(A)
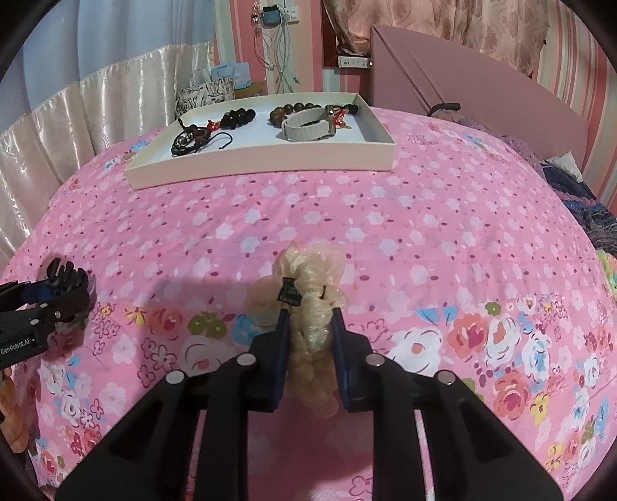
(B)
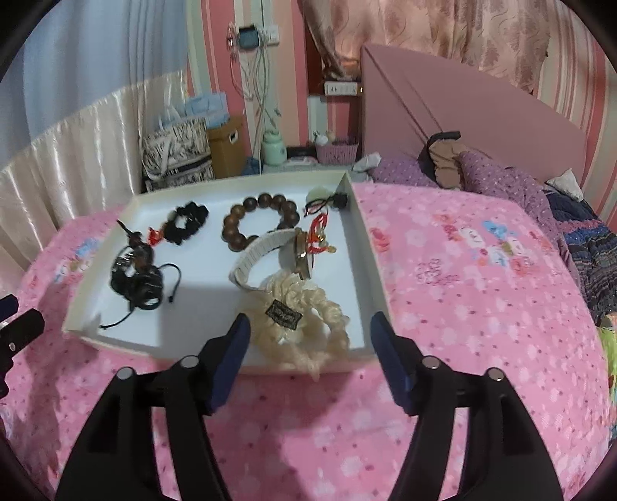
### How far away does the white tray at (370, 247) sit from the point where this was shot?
approximately 20.7 centimeters

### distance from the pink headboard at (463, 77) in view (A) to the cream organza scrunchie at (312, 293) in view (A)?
approximately 137.7 centimeters

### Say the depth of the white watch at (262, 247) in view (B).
approximately 22.6 centimeters

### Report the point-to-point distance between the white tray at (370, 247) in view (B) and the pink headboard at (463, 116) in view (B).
approximately 110.2 centimeters

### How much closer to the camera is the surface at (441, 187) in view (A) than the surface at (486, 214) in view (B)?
6.5 centimeters

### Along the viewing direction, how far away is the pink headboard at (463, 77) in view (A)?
approximately 76.7 centimeters

